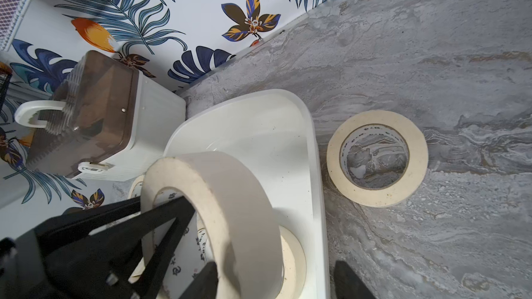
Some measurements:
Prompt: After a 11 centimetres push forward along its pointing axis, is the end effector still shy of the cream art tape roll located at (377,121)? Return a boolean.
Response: True

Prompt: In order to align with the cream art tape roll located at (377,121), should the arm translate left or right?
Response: Right

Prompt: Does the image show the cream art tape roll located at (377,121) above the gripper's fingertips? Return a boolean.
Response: True

